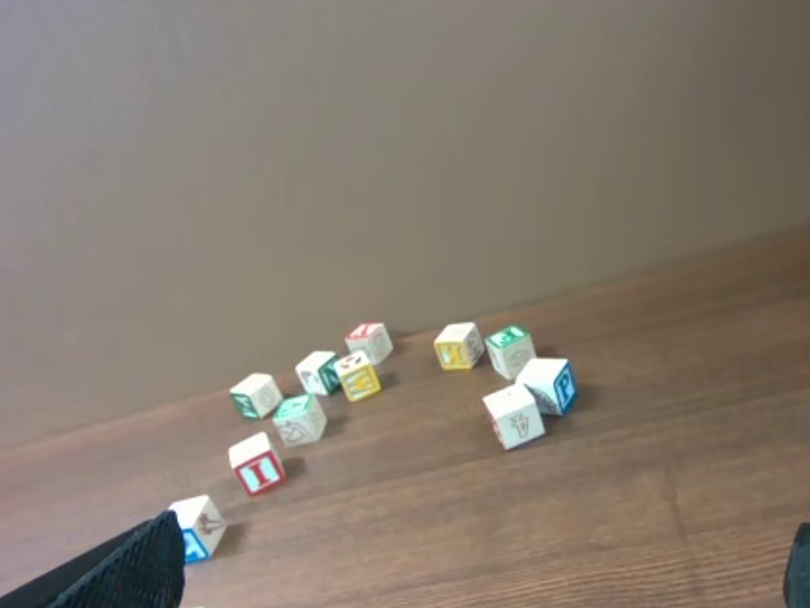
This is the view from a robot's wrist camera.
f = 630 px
How far is the plain whitish cube near (512, 404) in front of your fingers, counting only the direction they point?
Answer:
290mm.
How far must I translate sideways so my jaws align with the stray cube near (197, 516)?
Answer:
Left 194mm.
How much more forward travel do the fingers need to be level with the stray cube near (197, 516)?
Answer:
250mm.
How far ahead of your fingertips is the green-faced cube near (512, 344), counting only the way the gripper faces?
Answer:
376mm.
Looking at the image, is the green-faced cube near (512, 344) situated on the gripper's left or right?
Answer:
Right.
